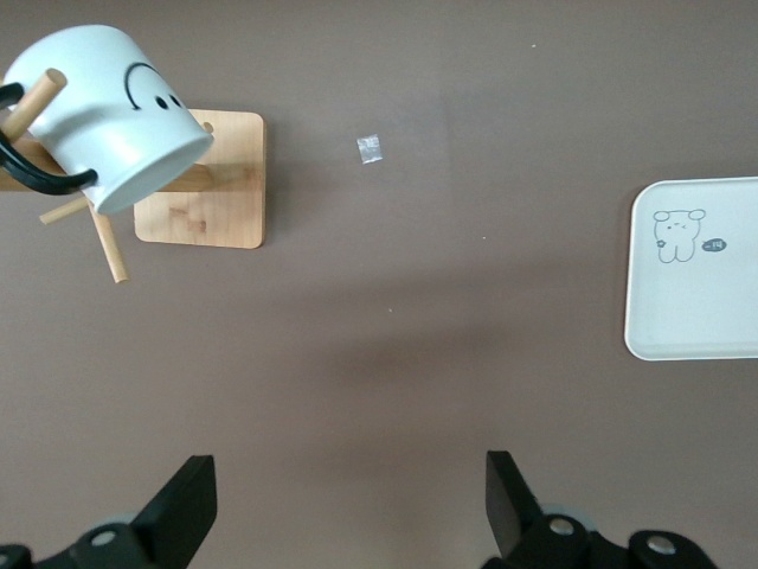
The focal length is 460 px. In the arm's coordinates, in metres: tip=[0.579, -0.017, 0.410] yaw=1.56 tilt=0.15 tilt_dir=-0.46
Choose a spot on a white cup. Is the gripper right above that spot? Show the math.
White cup: pixel (116, 123)
Spot straight below the gripper: (395, 265)
Gap right in the picture ≈ -0.152 m
Gap up in the picture ≈ 0.136 m
Picture right, in the arm's axes = (cos(yaw), sin(yaw)) = (cos(1.56), sin(1.56)) = (0.011, 1.000)
Picture up, in the arm's axes = (-sin(yaw), cos(yaw)) = (-1.000, 0.011)
Move = gap right · picture right + gap up · picture up = -0.152 · (0.011, 1.000) + 0.136 · (-1.000, 0.011) = (-0.138, -0.151) m
Target = tip + move = (0.579, -0.017) + (-0.138, -0.151) = (0.441, -0.168) m
Distance to move = √((-0.138)² + (-0.151)²) = 0.205 m
Lined up (within 0.02 m)? 0.205 ≥ 0.02, so no
